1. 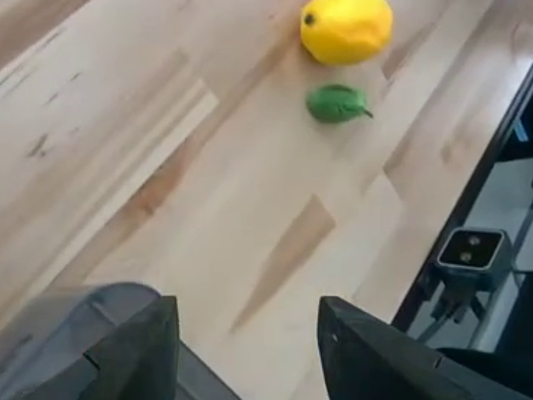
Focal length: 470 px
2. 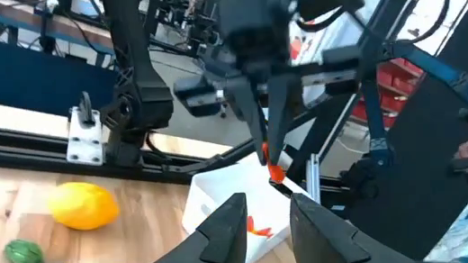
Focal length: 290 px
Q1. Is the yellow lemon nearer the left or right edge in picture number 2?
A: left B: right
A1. A

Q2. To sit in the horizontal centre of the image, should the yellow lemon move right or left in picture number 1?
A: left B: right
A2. A

